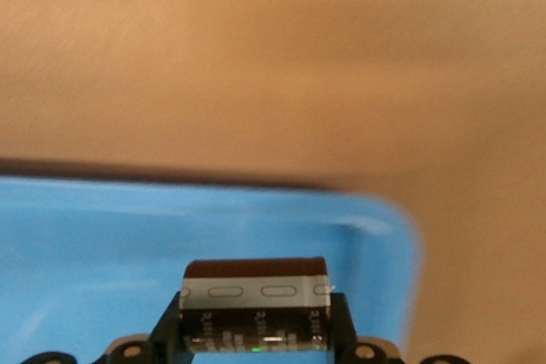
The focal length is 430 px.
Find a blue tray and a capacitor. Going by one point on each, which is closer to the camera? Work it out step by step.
Blue tray: at (64, 265), depth ≈ 23.6 cm
Capacitor: at (254, 306), depth ≈ 13.1 cm
Depths: 13.1 < 23.6
Answer: capacitor
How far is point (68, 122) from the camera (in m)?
0.212
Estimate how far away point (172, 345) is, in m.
0.128
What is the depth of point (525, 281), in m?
0.258
